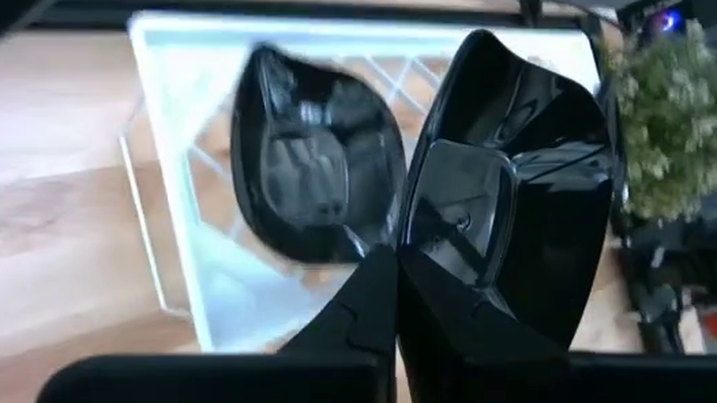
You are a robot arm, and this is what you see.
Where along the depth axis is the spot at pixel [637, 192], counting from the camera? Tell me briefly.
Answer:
45.9 cm or so.
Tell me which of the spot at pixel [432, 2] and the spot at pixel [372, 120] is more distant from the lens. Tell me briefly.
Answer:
The spot at pixel [432, 2] is the farther one.
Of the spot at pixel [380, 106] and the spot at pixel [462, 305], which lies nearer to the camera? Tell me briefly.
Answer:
The spot at pixel [462, 305] sits closer.
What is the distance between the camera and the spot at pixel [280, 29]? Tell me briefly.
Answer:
Approximately 20.7 cm.
